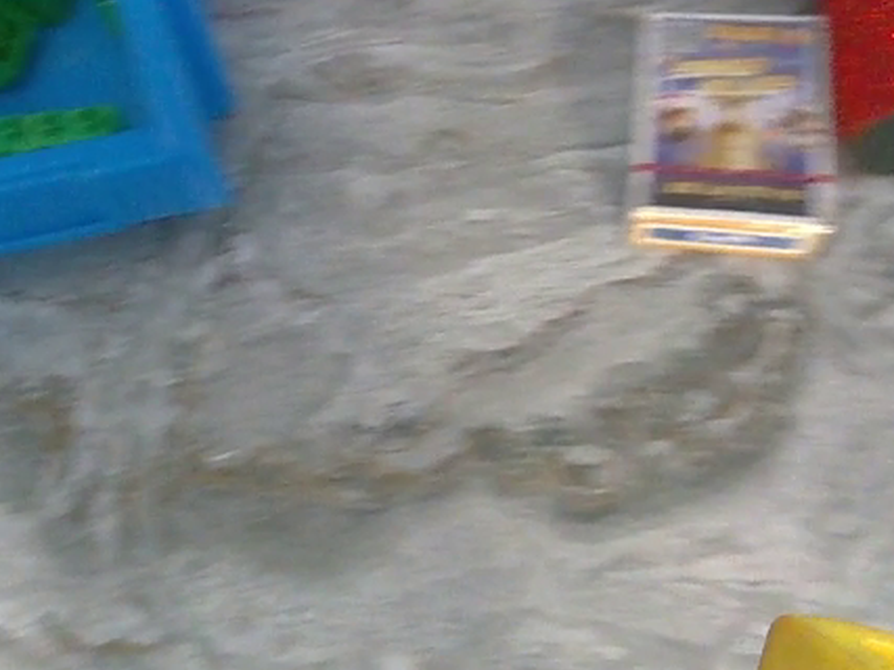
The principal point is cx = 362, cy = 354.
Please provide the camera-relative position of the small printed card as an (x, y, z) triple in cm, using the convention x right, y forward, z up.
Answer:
(12.4, 27.4, 7.6)
